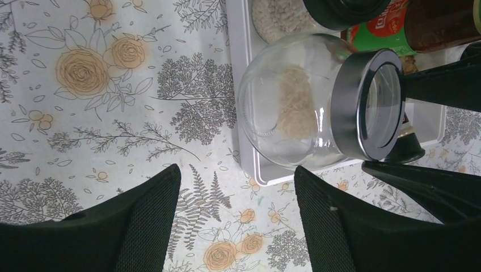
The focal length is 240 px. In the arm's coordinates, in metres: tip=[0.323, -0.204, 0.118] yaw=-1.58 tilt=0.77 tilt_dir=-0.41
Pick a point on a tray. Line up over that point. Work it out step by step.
Tray: pixel (426, 113)
Where the gripper would land: (200, 139)
Offset right in the image ~ 0.306 m
Offset up in the image ~ 0.021 m
Image right, in the arm's axes = (cos(yaw), sin(yaw)) = (cos(-1.58), sin(-1.58)) = (-0.009, -1.000)
Image up, in the arm's axes = (-sin(yaw), cos(yaw)) = (1.000, -0.009)
Move = offset right * image right + offset up * image up = 0.306 * (-0.009, -1.000) + 0.021 * (1.000, -0.009) = (0.018, -0.306) m
Target = tip + move = (0.323, -0.204) + (0.018, -0.306) = (0.341, -0.510) m
Length of the move = sqrt(0.018**2 + (-0.306)**2) = 0.307 m
Already lined up (within 0.02 m)? 0.307 >= 0.02, so no
